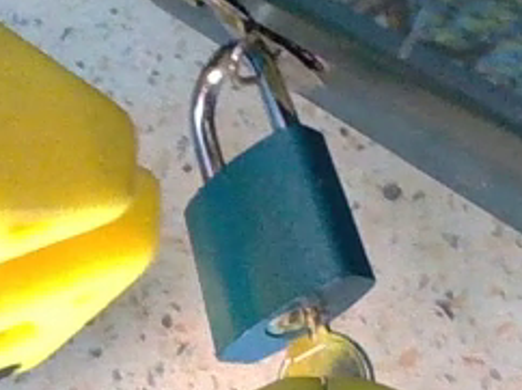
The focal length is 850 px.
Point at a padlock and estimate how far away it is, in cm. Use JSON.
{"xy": [268, 220], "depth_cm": 11.0}
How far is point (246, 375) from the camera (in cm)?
15.5
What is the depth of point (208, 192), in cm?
11.6
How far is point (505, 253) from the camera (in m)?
0.14
